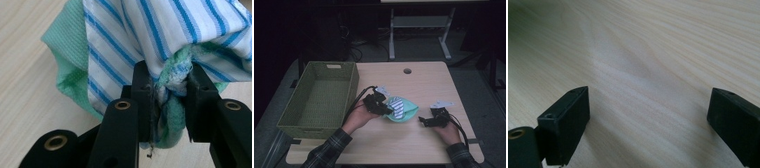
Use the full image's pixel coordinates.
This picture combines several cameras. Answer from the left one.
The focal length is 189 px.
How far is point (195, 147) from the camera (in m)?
0.198
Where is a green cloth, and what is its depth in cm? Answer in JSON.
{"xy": [67, 37], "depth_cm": 12.8}
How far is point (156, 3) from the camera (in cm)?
8.7
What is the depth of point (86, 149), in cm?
6.3
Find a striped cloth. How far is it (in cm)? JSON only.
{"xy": [161, 15], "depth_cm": 8.5}
